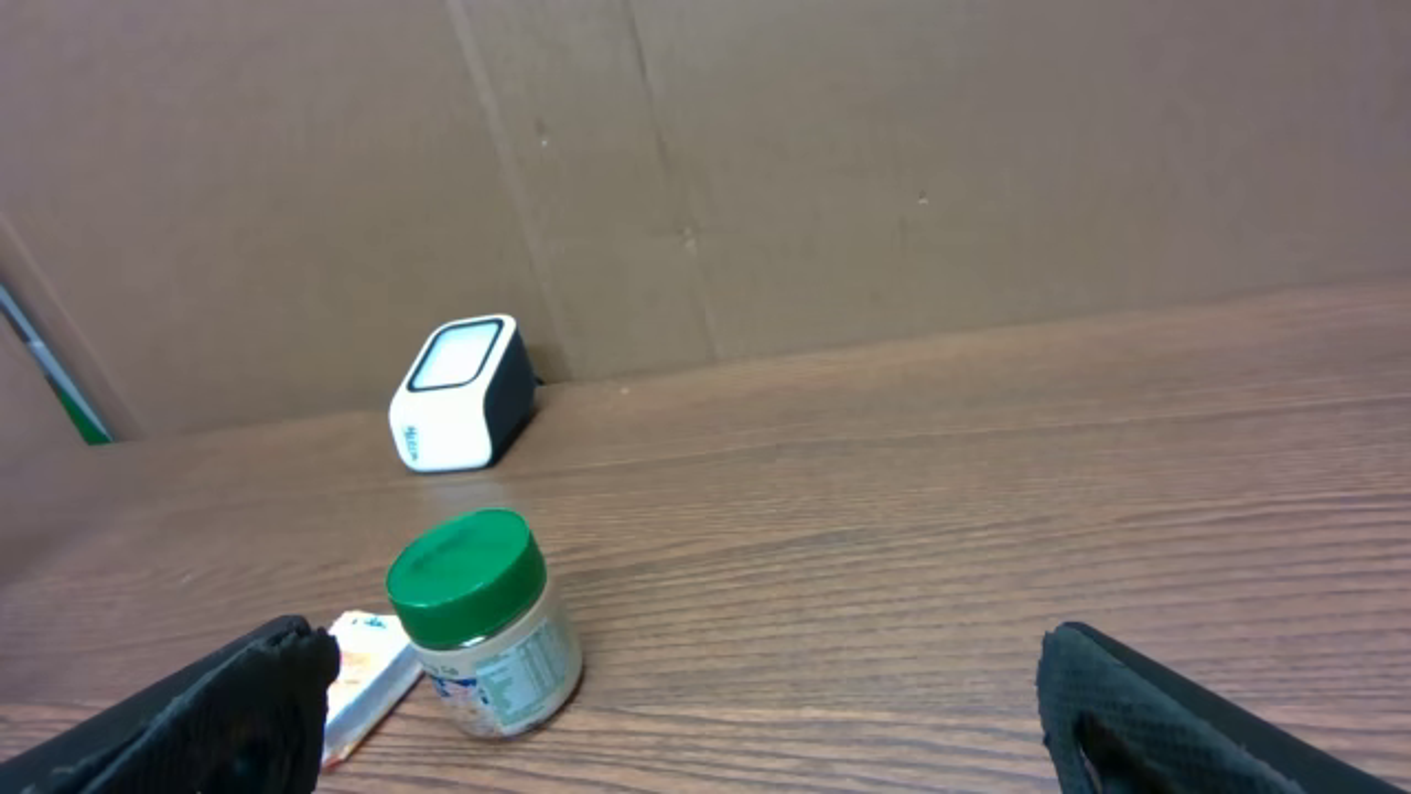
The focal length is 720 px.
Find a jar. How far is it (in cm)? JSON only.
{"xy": [472, 594], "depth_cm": 29.1}
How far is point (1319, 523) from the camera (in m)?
0.326
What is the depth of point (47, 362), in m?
0.872
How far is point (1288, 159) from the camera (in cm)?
49.8
